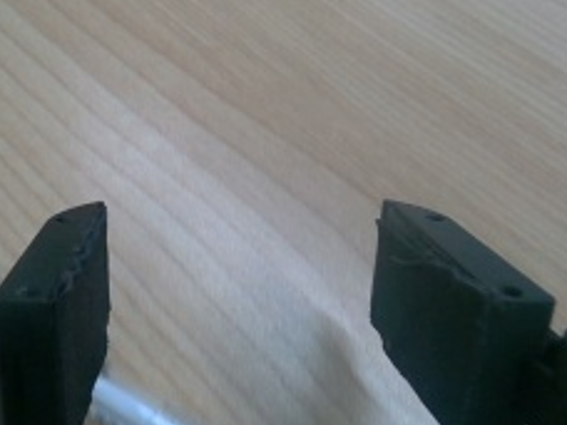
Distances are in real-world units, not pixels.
how far away is pixel column 259, row 418 from pixel column 331, row 269
No need to be exact. Tell me briefly.
Estimated: 4 cm.

Seen from the camera, which is farther off, pixel column 259, row 418 or pixel column 448, row 282? Answer in a sentence.
The more distant is pixel column 259, row 418.

How far apart, point to point, are pixel column 511, row 88 and pixel column 366, row 379? No need to be exact. Tell me briefly.
About 10 cm apart.

Pixel column 297, row 306 is less than 19 cm from camera, true? (Y/N)
Y

Which of pixel column 331, row 269 and pixel column 511, row 88 is the camera farther from? Answer in a sentence.
Pixel column 511, row 88, it's more distant.

